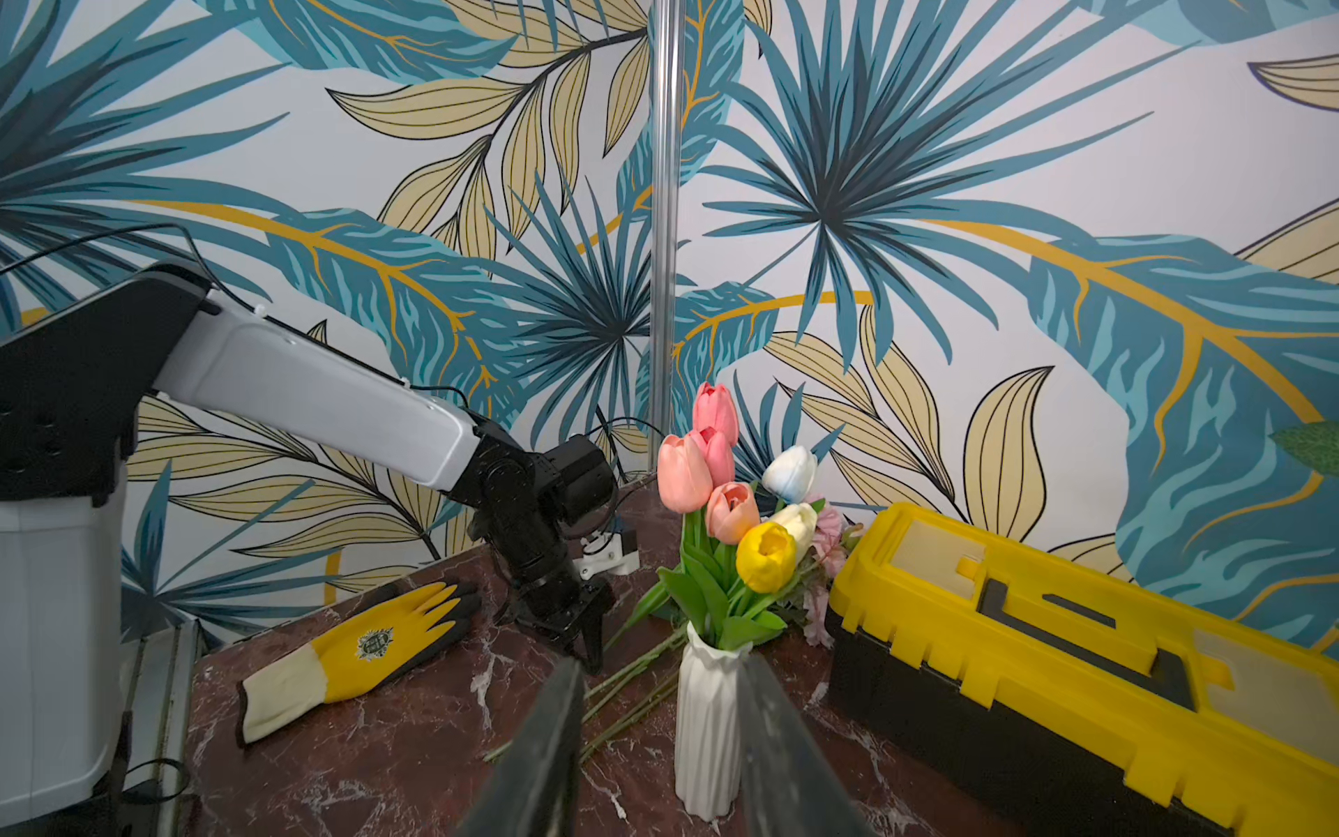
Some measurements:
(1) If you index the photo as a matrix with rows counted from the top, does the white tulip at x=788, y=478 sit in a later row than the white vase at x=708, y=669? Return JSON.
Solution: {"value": "no"}
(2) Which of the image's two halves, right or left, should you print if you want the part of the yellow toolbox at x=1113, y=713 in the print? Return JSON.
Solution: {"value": "right"}
